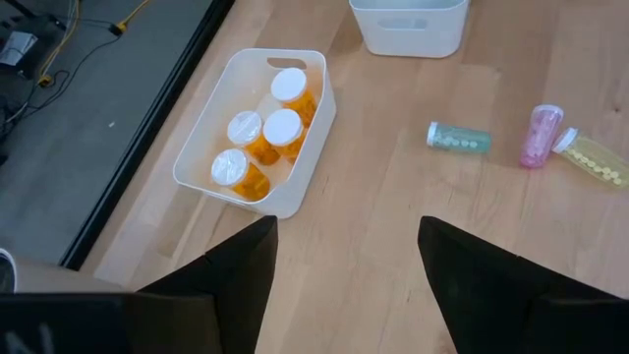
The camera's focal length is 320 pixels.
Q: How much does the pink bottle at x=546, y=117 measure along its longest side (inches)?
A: 2.7 in or so.
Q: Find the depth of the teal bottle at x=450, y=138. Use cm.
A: That's 35.4 cm.
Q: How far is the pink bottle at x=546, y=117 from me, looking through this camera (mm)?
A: I'd estimate 324 mm.
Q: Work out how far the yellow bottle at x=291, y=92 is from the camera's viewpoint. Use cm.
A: Depth: 37.8 cm.
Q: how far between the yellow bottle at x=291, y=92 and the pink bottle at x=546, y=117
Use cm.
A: roughly 27.5 cm
